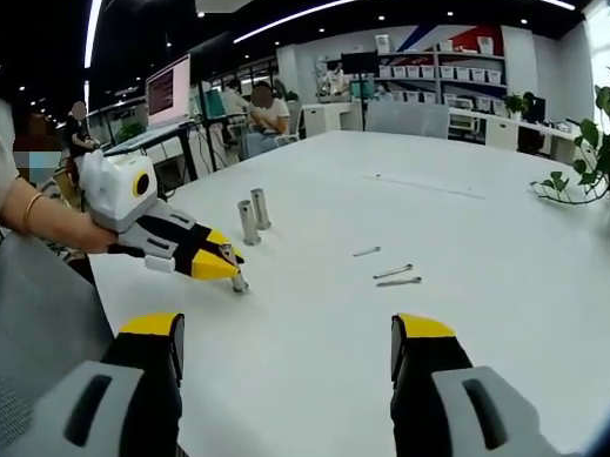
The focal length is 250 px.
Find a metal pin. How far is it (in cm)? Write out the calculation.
Location: (245, 206)
Edge pixels: (245, 200), (253, 245)
Size in the image = √((253 - 245)² + (245 - 200)²) = 46 px
Real size ≈ 6.8 cm
Distance = focal length · real size / size in the image = 250 · 6.8 / 46 = 37.0 cm
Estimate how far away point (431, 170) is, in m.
0.543
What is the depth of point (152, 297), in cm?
28.0
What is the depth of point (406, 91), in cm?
431.3
